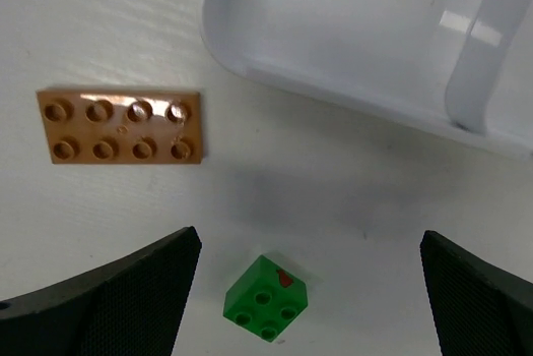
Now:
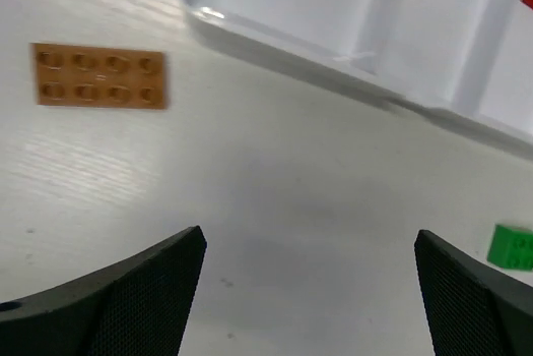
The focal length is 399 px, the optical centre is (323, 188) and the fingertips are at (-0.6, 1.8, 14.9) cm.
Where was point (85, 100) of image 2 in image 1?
[106, 158]
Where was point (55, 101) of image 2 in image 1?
[70, 161]
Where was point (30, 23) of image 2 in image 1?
[36, 66]
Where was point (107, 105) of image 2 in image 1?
[132, 162]
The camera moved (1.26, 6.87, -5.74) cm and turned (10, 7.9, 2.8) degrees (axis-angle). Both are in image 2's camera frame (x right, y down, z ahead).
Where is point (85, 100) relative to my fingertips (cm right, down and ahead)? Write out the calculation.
In image 1: (106, 158)
Lens distortion: small
Without the rotation = (106, 158) rotated by (-10, -7.9, -2.8) degrees = (27, 242)
Parallax in y = 242 − 100 = 142 px
Pixels from centre = 242 − 188 = 54 px
Depth = (focal length × move down − pixels from centre × move ahead) ÷ parallax = (399 × 6.87 − 54 × (-5.74)) ÷ 142 = (2741.13 − (-309.96)) ÷ 142 = 3051.09 ÷ 142 = 21.5 cm
Right of the camera ≈ -13.0 cm
Down from the camera ≈ -4.8 cm
From the fingertips = (right, down, depth) − fingertips = (-13.0, -4.8, 21.5) − (-0.6, 1.8, 14.9) = (-12.4, -6.6, 6.6) cm
Between the fingers? no
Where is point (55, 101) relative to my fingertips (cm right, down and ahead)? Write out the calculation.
In image 1: (70, 161)
Lens distortion: small
Without the rotation = (70, 161) rotated by (-10, -7.9, -2.8) degrees = (-17, 247)
Parallax in y = 247 − 101 = 146 px
Pixels from centre = 247 − 188 = 59 px
Depth = (focal length × move down − pixels from centre × move ahead) ÷ parallax = (399 × 6.87 − 59 × (-5.74)) ÷ 146 = (2741.13 − (-338.66)) ÷ 146 = 3079.79 ÷ 146 = 21.1 cm
Right of the camera ≈ -14.4 cm
Down from the camera ≈ -4.7 cm
From the fingertips = (right, down, depth) − fingertips = (-14.4, -4.7, 21.1) − (-0.6, 1.8, 14.9) = (-13.8, -6.5, 6.2) cm
Between the fingers? no
